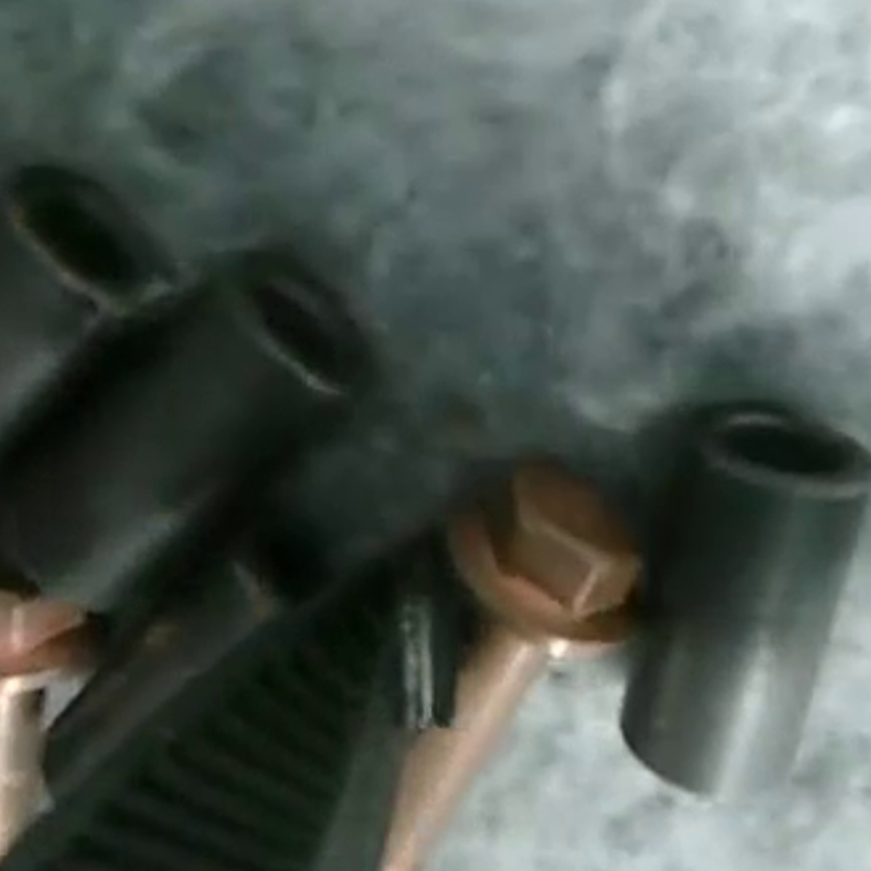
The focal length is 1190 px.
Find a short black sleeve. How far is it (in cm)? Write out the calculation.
Pixel: (742, 599)
Endpoints: (677, 785), (788, 412)
Size in pixels = √((788 − 677)² + (785 − 412)²) = 389 px
Real size ≈ 3.6 cm
Distance from the camera = focal length × real size ÷ size in pixels = 1190 × 3.6 ÷ 389 = 11.0 cm
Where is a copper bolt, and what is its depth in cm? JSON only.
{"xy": [557, 554], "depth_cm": 10.8}
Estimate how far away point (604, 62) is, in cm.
10.4
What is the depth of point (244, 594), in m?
0.109
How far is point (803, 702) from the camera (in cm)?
11.1
